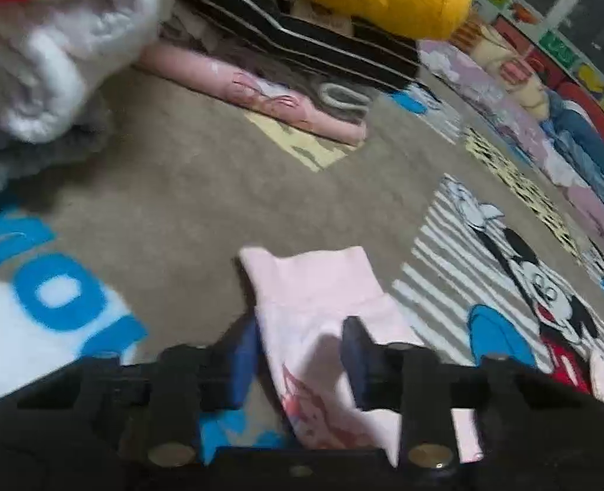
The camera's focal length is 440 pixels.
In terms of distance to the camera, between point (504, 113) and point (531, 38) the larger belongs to point (531, 38).
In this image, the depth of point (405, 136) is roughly 48.2 cm.
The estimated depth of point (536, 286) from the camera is 38.8 cm.
